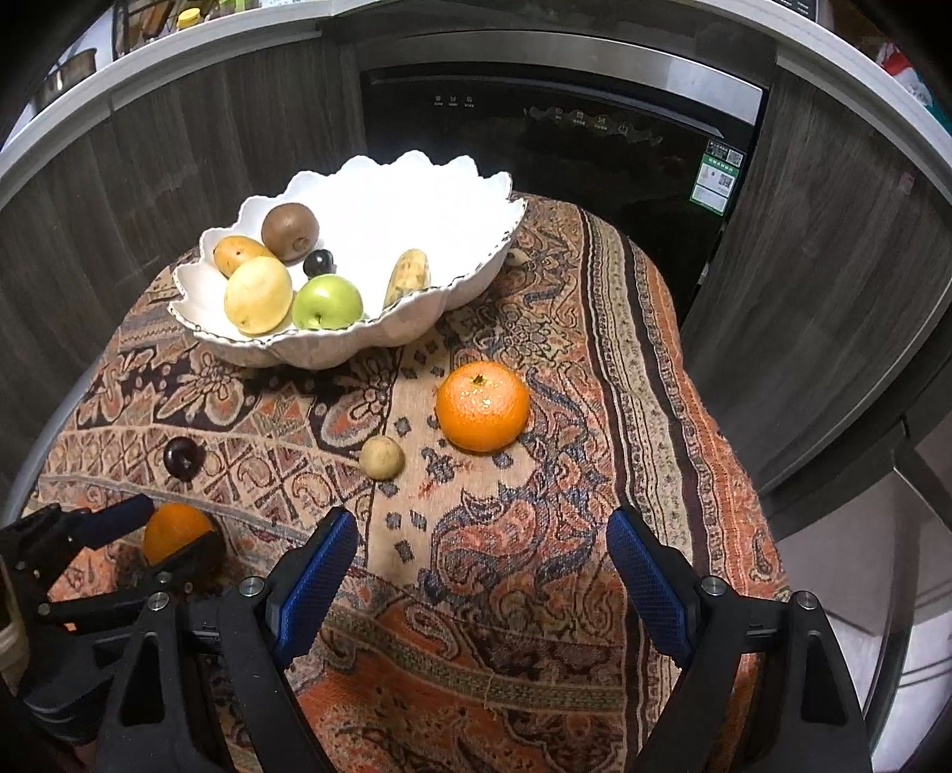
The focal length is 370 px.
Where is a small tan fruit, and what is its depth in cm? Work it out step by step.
Position in the image: (381, 456)
Endpoints: (361, 449), (403, 470)
Apparent span = sqrt((403 - 361)**2 + (470 - 449)**2) = 47 px
Real span ~ 2.4 cm
Depth = focal length * real span / apparent span = 370 * 2.4 / 47 = 18.9 cm
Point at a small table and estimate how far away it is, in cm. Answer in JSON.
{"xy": [626, 369], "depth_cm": 23.1}
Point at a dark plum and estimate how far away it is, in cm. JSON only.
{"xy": [182, 456], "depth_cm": 17.2}
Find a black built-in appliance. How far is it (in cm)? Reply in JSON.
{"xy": [565, 137], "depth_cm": 35.7}
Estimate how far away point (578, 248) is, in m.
0.32
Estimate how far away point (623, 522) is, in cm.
10.1
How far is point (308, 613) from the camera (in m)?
0.07
